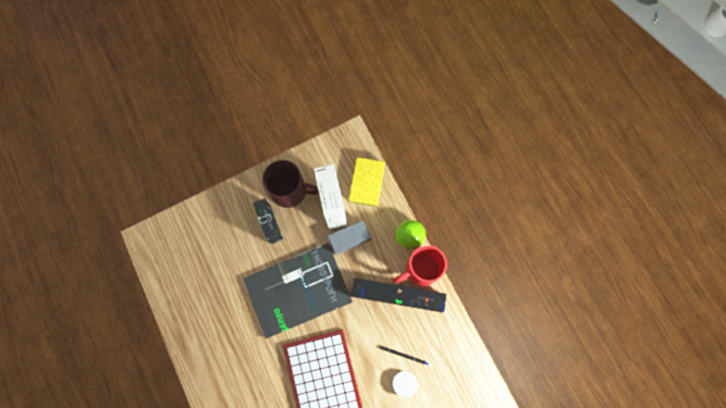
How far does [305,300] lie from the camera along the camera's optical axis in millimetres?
1223

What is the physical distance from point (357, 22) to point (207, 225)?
118.6cm

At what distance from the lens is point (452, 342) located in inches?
47.89

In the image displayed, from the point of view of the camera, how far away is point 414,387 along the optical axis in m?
1.173

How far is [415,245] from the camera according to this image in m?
1.214

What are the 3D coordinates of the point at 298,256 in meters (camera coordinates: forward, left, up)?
(1.243, 0.138, -0.112)

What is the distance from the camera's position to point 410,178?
202.3 centimetres

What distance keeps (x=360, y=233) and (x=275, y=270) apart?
7.81 inches

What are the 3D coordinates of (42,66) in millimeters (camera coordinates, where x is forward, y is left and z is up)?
(2125, 1217, 522)

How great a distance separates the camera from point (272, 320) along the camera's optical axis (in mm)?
1214

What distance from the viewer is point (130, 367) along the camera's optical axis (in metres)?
1.891

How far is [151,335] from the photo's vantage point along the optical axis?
1913mm

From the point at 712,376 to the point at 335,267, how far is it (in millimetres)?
1364

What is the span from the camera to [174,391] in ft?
6.151

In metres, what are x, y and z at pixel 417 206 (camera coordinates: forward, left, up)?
(2.003, -0.185, -0.008)

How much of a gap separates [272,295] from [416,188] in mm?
909

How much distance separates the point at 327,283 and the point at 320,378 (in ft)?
0.630
